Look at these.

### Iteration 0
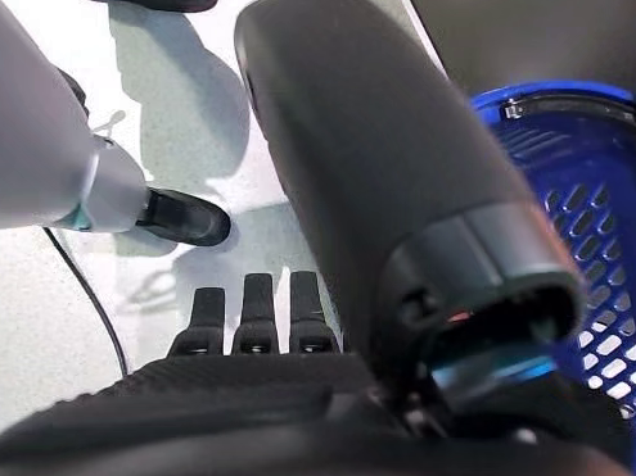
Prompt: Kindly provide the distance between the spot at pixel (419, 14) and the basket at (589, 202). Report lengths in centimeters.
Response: 38.4

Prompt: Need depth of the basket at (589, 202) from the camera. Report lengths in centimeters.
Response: 41.0


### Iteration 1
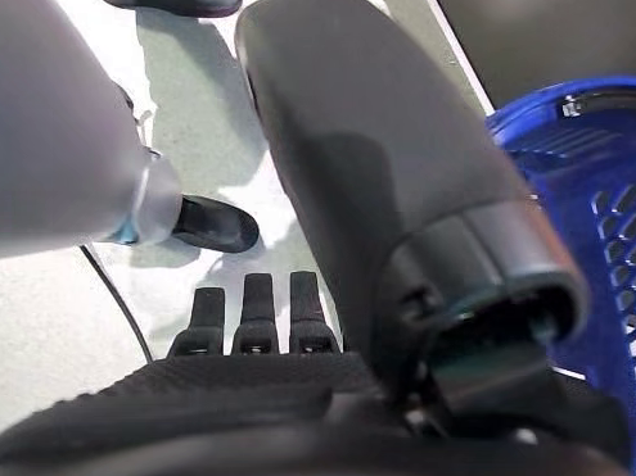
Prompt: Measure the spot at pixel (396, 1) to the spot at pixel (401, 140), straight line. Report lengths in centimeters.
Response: 63.8


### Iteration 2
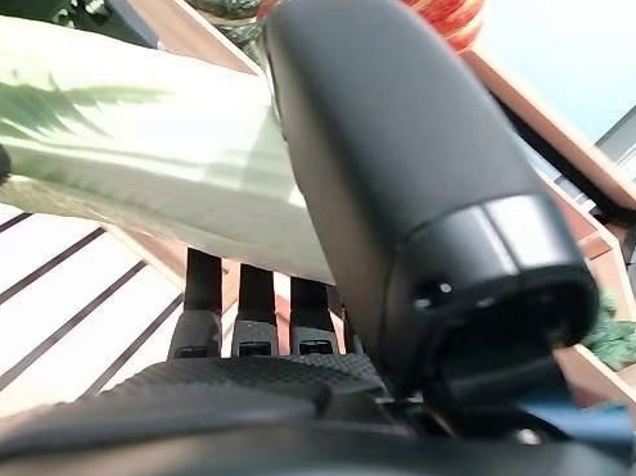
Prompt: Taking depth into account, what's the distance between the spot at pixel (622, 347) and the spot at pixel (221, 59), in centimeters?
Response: 59.9

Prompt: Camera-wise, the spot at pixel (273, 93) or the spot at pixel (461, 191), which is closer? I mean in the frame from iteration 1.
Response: spot at pixel (461, 191)

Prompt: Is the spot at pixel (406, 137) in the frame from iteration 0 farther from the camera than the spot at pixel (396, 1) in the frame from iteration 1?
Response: No

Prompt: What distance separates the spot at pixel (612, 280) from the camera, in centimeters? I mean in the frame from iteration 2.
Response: 62.5

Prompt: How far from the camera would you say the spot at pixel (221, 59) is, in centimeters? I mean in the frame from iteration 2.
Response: 41.9

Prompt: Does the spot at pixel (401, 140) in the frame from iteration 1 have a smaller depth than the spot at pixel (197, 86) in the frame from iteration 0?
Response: Yes

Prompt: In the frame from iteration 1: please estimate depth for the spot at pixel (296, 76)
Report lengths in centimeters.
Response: 7.7

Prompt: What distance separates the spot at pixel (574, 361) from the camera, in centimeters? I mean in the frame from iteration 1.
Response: 49.1

